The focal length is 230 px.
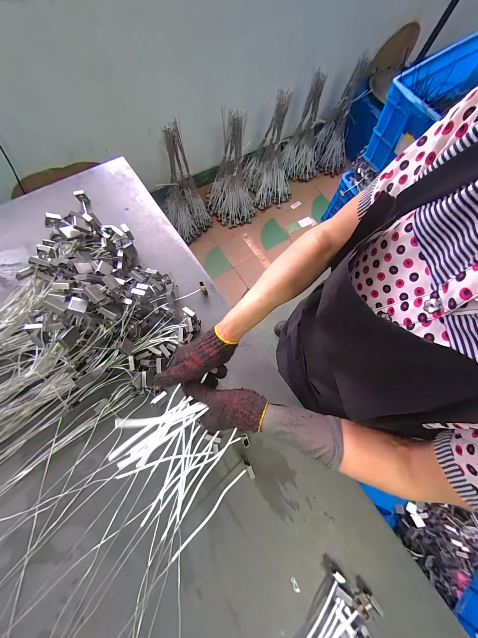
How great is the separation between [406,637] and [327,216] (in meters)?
1.740

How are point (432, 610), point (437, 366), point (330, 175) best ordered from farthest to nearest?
point (330, 175)
point (432, 610)
point (437, 366)

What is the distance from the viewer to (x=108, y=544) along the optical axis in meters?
0.414

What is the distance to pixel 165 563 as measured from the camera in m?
0.408

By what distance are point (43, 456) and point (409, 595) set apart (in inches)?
30.06

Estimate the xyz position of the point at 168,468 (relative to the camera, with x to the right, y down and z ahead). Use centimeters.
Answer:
(-14.0, 29.6, 45.6)

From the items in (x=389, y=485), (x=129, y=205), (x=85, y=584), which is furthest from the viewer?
(x=129, y=205)

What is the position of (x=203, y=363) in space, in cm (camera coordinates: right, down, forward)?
(-5.6, 7.0, 36.1)

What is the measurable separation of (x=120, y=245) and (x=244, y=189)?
1.258m

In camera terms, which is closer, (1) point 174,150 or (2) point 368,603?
(2) point 368,603

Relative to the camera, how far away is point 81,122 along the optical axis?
1.064 metres

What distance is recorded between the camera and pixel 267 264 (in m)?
1.522

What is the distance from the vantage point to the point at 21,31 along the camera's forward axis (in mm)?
788

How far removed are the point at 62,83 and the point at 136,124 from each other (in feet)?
0.950

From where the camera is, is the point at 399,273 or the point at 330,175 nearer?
the point at 399,273

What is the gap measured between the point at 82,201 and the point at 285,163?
142.1cm

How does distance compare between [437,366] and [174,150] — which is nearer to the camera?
[437,366]

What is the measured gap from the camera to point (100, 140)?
3.882ft

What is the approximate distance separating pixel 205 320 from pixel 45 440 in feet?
1.361

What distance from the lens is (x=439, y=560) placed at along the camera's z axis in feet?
2.359

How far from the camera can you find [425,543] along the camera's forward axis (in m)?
0.756

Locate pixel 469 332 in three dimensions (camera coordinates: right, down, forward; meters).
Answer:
(0.187, 0.011, 0.187)

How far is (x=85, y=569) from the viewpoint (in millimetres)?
405
